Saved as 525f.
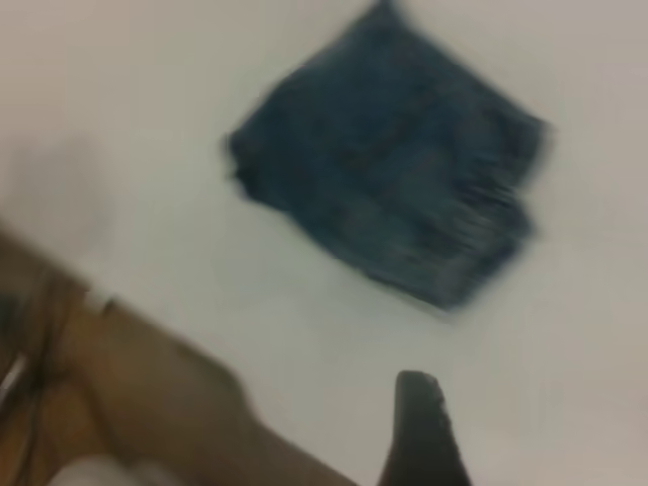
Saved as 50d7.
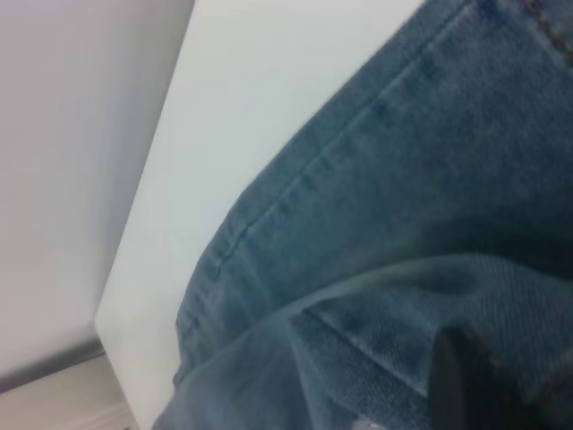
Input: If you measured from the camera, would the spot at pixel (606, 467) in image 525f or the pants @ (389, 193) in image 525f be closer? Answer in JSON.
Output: {"answer": "spot at pixel (606, 467) in image 525f"}
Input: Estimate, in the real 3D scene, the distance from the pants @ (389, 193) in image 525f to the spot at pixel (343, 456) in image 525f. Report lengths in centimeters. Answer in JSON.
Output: {"answer_cm": 23.7}
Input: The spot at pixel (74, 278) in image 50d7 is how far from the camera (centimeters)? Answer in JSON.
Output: {"answer_cm": 68.7}
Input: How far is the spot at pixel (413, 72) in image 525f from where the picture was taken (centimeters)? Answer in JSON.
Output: {"answer_cm": 60.8}
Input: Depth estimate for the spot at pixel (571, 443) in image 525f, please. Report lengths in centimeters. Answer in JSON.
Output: {"answer_cm": 49.3}
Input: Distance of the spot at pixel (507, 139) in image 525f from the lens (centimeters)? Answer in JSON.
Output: {"answer_cm": 58.0}
